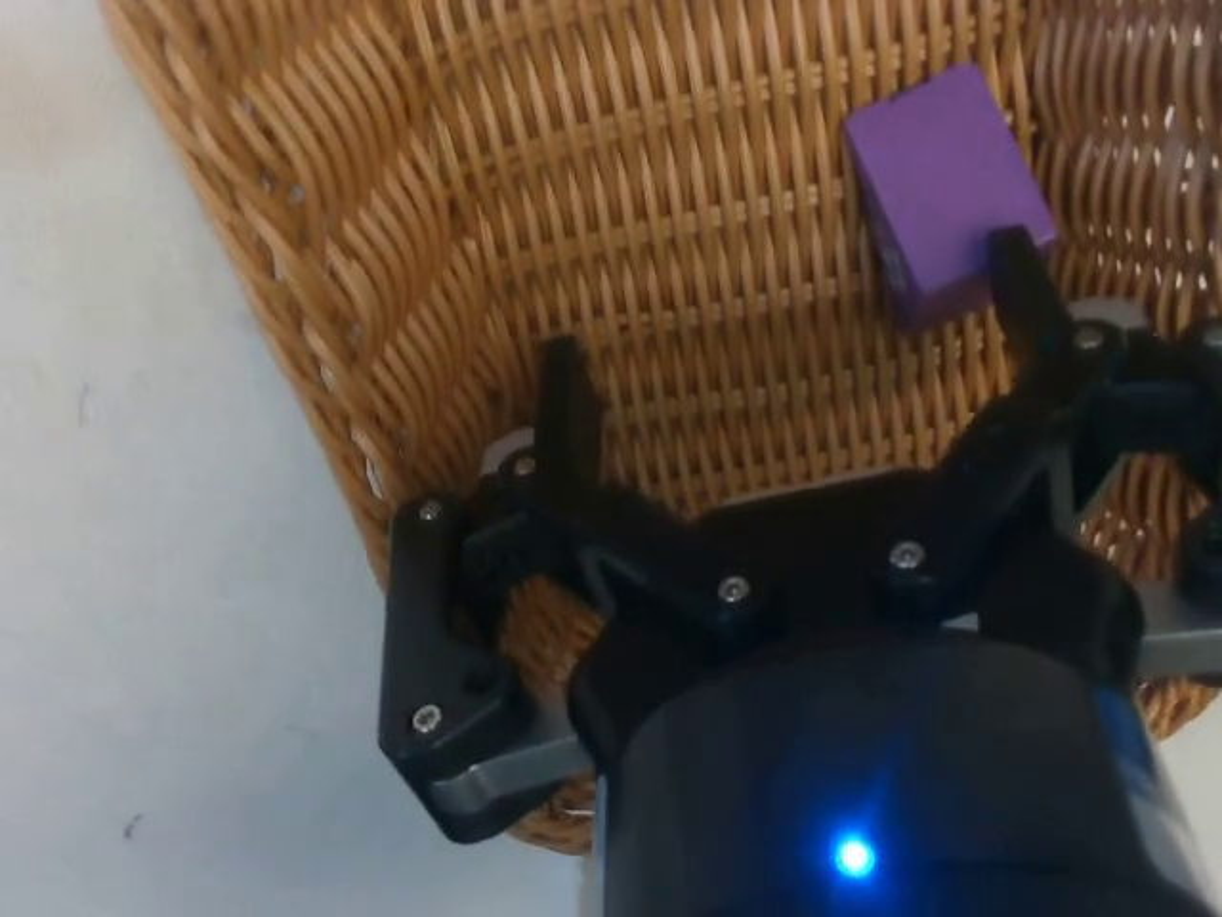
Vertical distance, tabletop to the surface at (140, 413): 0.0cm
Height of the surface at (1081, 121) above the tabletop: 3.0cm
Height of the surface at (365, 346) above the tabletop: 5.5cm
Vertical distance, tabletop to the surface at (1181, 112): 5.3cm
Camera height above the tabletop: 25.7cm
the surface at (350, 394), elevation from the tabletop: 6.2cm
